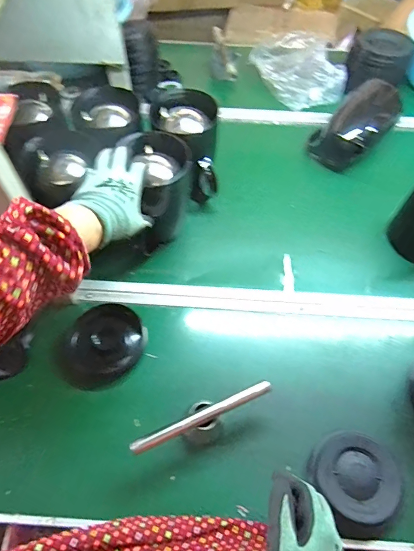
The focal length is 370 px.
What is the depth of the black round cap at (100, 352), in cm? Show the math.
Edge pixels: (136, 313), (67, 382)
Actual span: about 16.0 cm
Span in pixels = sqrt((136 - 67)^2 + (382 - 313)^2) = 98 px
Depth = focal length * actual span / span in pixels = 370 * 16.0 / 98 = 60.4 cm
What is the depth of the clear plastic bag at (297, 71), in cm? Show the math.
Edge pixels: (275, 36), (327, 105)
Actual span: about 23.9 cm
Span in pixels = sqrt((327 - 275)^2 + (105 - 36)^2) = 86 px
Depth = focal length * actual span / span in pixels = 370 * 23.9 / 86 = 102.8 cm
